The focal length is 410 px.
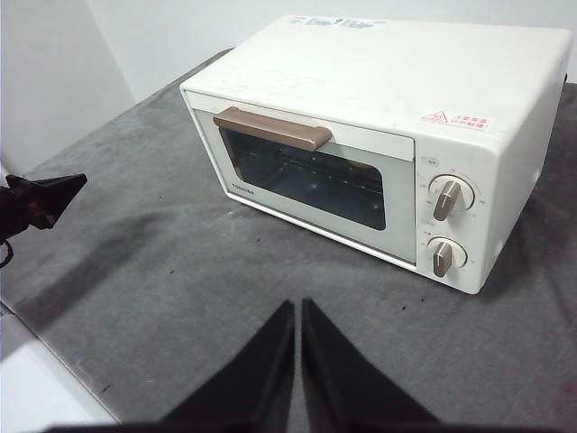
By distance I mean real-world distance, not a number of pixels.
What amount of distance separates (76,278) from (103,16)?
1164 mm

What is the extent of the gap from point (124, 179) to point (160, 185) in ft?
0.282

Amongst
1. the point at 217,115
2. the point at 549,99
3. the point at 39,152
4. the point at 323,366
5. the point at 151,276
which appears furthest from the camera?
the point at 39,152

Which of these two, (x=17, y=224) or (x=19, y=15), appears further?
(x=19, y=15)

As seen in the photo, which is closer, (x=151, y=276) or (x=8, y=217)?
(x=8, y=217)

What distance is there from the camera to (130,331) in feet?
1.600

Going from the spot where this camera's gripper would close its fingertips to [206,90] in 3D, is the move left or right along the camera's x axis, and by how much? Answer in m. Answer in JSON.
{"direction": "left", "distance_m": 0.100}

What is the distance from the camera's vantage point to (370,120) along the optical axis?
13.65 inches

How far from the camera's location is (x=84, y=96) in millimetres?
1489

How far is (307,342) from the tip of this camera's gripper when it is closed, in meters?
0.023

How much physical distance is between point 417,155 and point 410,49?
0.511 ft

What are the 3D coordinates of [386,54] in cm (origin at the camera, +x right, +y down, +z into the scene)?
(9.5, -16.9, 42.8)

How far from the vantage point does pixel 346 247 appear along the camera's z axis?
1.696 feet

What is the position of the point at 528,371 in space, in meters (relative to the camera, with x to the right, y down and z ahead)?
(0.211, 0.142, 0.370)

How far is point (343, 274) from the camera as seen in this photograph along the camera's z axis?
48.7 cm

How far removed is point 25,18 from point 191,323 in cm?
130.2

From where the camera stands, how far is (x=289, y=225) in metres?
0.565

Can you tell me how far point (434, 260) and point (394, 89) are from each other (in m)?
0.161

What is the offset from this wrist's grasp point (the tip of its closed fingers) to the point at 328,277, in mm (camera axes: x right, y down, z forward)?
(38, 45, 365)

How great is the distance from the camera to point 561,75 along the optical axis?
38.4 cm

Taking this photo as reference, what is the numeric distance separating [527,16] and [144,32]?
1103 mm

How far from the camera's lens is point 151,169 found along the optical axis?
2.428 ft

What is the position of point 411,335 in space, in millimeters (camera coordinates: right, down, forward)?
(118, 123, 417)

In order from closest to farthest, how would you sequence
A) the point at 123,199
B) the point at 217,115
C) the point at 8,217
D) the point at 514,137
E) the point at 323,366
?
1. the point at 323,366
2. the point at 514,137
3. the point at 217,115
4. the point at 8,217
5. the point at 123,199

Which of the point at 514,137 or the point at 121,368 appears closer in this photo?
the point at 514,137

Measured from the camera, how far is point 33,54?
4.345ft

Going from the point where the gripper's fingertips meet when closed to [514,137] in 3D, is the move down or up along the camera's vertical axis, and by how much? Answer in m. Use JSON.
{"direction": "up", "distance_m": 0.087}
